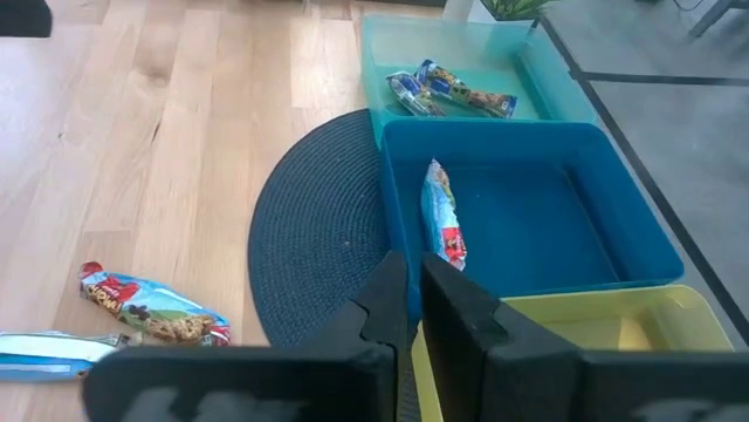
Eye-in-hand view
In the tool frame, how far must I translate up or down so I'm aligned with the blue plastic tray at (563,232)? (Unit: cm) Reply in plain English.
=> Move 12.2 cm down.
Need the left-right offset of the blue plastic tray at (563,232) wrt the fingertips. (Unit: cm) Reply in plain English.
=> About 20.7 cm to the right, I think.
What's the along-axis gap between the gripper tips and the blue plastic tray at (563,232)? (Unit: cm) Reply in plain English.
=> 30.0 cm along the approach axis.
